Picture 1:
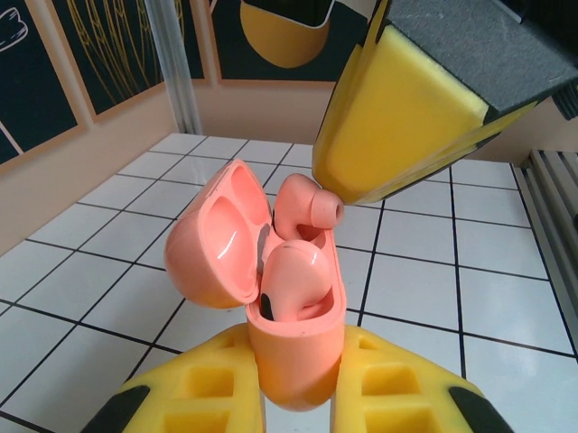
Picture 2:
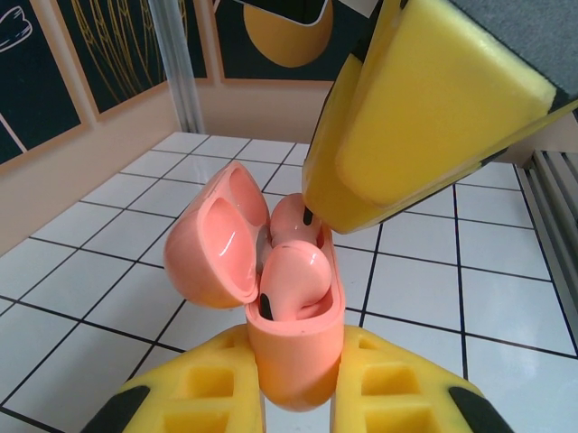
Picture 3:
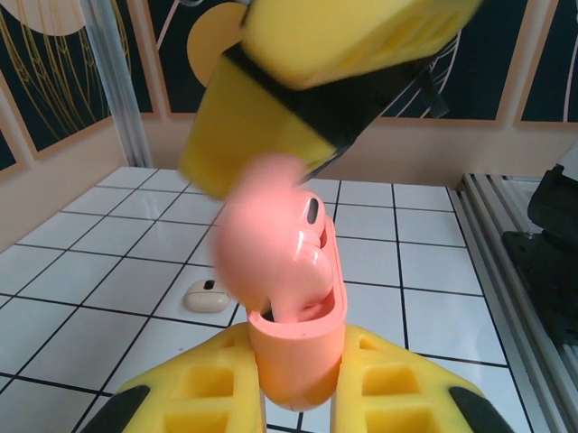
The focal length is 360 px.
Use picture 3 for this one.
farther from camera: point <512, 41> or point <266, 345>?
Point <512, 41>, I'd say.
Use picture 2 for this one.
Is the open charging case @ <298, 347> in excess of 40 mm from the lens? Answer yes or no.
Yes
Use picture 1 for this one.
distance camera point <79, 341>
It's roughly 378 mm from the lens.
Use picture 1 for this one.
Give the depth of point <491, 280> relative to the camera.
Estimated at 412 mm.
